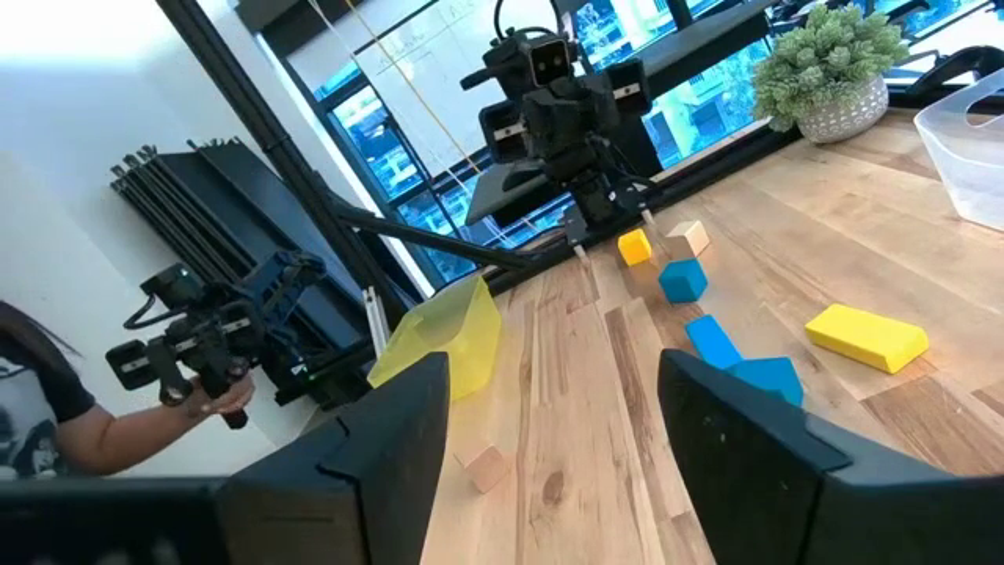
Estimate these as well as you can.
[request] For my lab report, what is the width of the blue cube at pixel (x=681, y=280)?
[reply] around 4.0 cm
